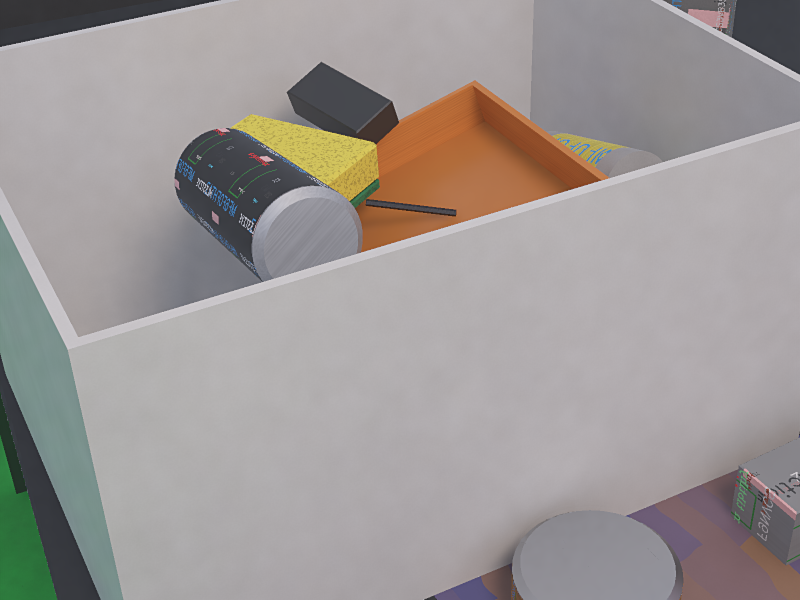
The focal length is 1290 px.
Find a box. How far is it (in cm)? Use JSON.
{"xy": [342, 105], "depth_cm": 75.7}
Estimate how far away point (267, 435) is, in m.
0.563
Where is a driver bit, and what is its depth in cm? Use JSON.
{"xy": [411, 207], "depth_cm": 71.2}
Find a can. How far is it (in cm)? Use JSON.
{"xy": [264, 205], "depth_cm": 56.6}
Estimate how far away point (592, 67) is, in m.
0.834
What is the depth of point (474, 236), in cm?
55.9
